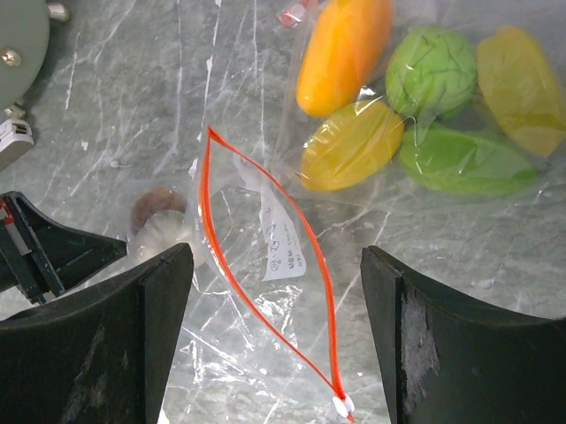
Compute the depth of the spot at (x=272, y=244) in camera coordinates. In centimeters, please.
Roughly 35.4 cm

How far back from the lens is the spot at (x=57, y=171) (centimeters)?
Roughly 47.2 cm

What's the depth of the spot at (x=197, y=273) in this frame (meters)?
Roughly 0.384 m

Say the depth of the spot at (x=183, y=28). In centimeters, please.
Roughly 40.6 cm

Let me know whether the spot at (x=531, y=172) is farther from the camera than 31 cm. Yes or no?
No

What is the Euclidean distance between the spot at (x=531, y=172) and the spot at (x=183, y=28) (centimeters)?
Roughly 38.5 cm

